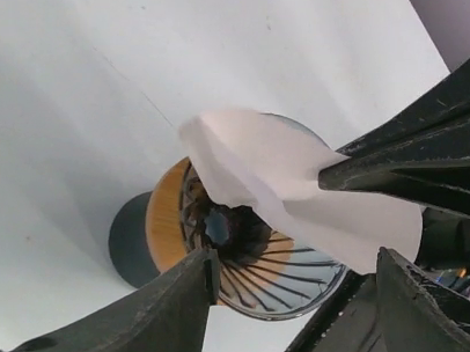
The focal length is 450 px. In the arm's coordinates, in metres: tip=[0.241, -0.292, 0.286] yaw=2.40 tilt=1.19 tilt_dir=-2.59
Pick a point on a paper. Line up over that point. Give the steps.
Paper: at (255, 161)
Where the gripper would land: (108, 287)
Gap right in the image ≈ 0.007 m
Gap up in the image ≈ 0.046 m
Image right, in the arm's axes = (cos(yaw), sin(yaw)) = (cos(2.40), sin(2.40)) = (-0.737, 0.675)
Image up, in the arm's axes = (-sin(yaw), cos(yaw)) = (-0.675, -0.737)
Move = gap right × image right + gap up × image up = 0.007 × (-0.737, 0.675) + 0.046 × (-0.675, -0.737) = (-0.036, -0.029) m
Goal = tip + move = (0.241, -0.292) + (-0.036, -0.029) = (0.205, -0.321) m
Length of the move = √((-0.036)² + (-0.029)²) = 0.046 m
Lined up already (within 0.02 m)? 0.046 ≥ 0.02, so no
